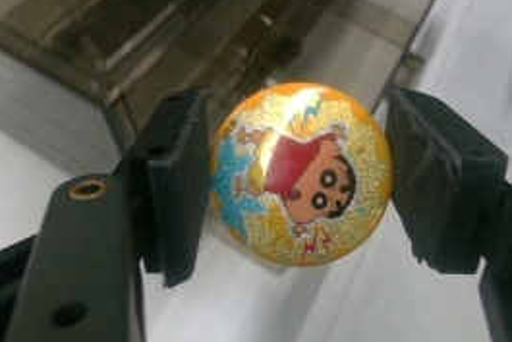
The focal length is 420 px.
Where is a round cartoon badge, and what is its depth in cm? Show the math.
Pixel: (300, 155)
Endpoints: (301, 84), (301, 265)
Apparent span = 265 - 84 = 181 px
Real span ≈ 4.0 cm
Distance = focal length * real span / apparent span = 420 * 4.0 / 181 = 9.3 cm
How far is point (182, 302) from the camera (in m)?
0.20
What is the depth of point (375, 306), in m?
0.20
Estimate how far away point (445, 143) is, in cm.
7.7
